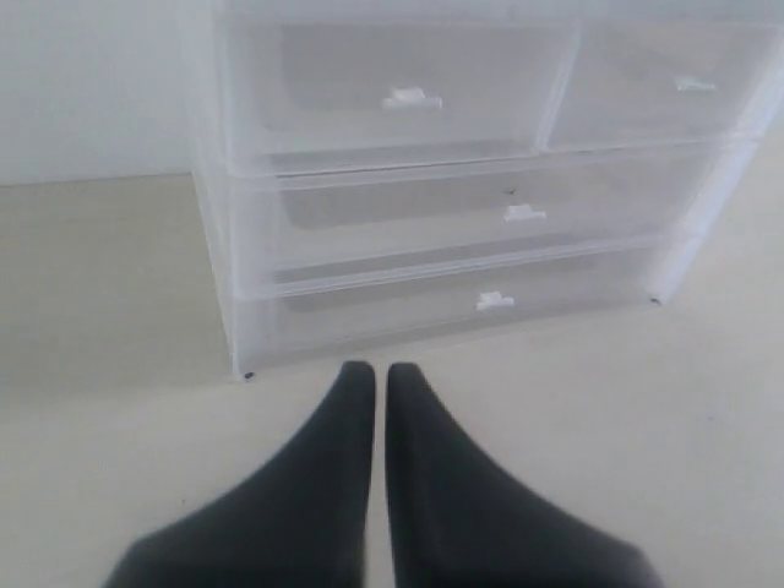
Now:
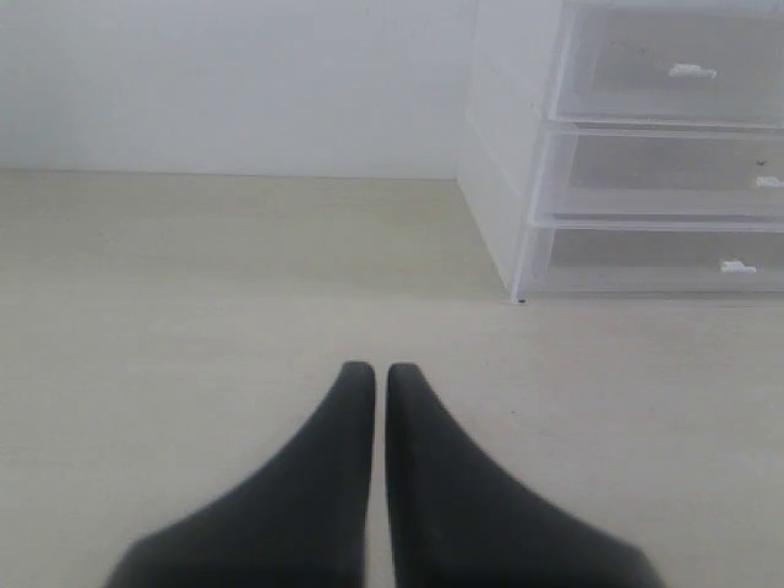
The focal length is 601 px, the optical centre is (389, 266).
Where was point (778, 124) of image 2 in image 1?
[525, 151]
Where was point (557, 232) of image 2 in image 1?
[275, 300]
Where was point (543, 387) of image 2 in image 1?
hidden
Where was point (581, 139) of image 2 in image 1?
[281, 191]
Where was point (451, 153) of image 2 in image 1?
[176, 145]
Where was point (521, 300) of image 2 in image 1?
[247, 375]
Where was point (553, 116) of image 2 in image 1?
[233, 168]
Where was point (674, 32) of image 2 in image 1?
[380, 52]
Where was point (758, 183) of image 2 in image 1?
[510, 214]
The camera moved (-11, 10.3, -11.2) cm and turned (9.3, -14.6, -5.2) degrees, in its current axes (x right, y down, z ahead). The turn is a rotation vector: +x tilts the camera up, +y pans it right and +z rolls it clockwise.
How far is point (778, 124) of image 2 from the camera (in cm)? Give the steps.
Match in image 1: (525, 151)
Lens distortion: small
Corrected for the turn = (525, 151) rotated by (-9.3, 14.6, 5.2) degrees = (703, 265)
Disparity in y = 265 - 124 = 141 px
Pixels from centre = 265 - 266 = -1 px
Depth = (focal length * move down - pixels from centre * move ahead) / disparity = (601 * 10.3 - (-1) * (-11.2)) / 141 = (6190.3 - 11.2) / 141 = 6179.1 / 141 = 43.8 cm
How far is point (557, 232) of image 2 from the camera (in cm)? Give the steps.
Match in image 1: (275, 300)
Lens distortion: small
Corrected for the turn = (275, 300) rotated by (-9.3, 14.6, 5.2) degrees = (422, 395)
Disparity in y = 395 - 232 = 163 px
Pixels from centre = 395 - 266 = 129 px
Depth = (focal length * move down - pixels from centre * move ahead) / disparity = (601 * 10.3 - 129 * (-11.2)) / 163 = (6190.3 - (-1444.8)) / 163 = 7635.1 / 163 = 46.8 cm
